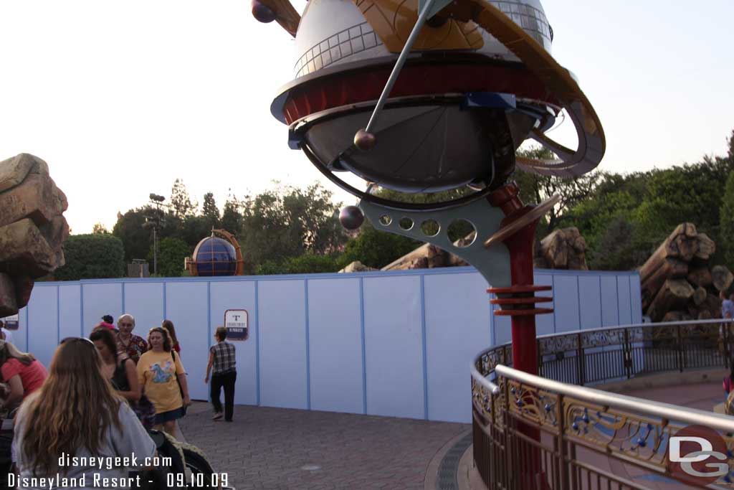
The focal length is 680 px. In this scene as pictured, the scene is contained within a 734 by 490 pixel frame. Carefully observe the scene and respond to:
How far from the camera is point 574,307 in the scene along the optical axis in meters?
13.5

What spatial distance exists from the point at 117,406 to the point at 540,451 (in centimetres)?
330

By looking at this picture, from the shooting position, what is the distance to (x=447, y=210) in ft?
22.9

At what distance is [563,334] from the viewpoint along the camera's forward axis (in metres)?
10.7

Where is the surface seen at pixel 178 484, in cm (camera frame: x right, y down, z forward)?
(-114, 145, 411)

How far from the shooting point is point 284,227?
170 feet

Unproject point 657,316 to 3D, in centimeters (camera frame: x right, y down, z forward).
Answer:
(1051, 256, 2453)

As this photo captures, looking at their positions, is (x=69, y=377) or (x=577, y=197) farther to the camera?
(x=577, y=197)

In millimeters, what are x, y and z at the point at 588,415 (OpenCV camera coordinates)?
(1258, 966, 3861)

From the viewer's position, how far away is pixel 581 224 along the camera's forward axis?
158 ft

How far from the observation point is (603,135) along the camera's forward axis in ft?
19.4

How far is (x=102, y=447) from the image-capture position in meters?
2.95

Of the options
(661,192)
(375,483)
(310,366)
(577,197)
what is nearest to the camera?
(375,483)

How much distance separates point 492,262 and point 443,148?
1.40 m

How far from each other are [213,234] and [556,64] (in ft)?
53.2

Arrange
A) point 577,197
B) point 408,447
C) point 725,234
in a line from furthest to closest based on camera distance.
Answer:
point 577,197
point 725,234
point 408,447

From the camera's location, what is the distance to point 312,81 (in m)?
5.76

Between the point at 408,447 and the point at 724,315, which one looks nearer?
the point at 408,447

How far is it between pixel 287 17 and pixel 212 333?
26.0ft

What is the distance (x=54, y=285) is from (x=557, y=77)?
1376 centimetres

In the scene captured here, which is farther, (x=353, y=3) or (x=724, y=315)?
(x=724, y=315)

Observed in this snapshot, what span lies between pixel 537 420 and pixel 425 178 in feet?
8.18

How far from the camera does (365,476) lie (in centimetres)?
725
